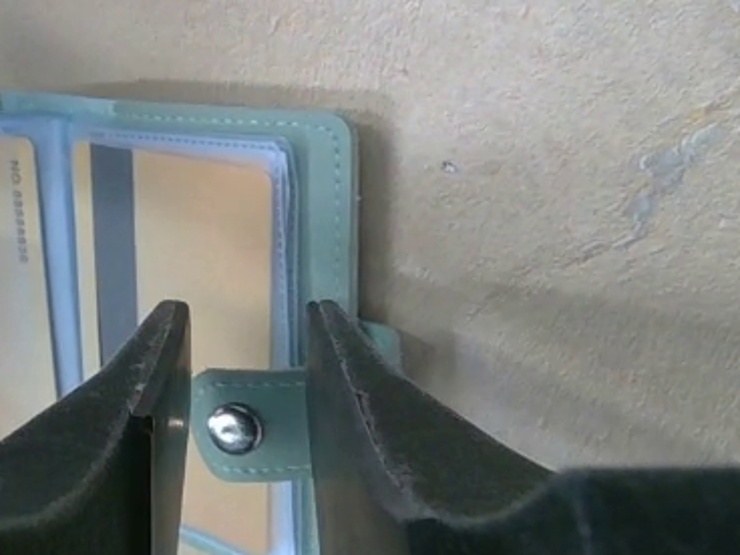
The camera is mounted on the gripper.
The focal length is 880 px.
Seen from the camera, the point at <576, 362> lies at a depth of 6 inches.
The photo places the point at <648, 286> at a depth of 6 inches.
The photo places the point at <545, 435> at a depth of 7 inches.
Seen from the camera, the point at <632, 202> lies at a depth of 6 inches.
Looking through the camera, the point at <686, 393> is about 6 inches away.
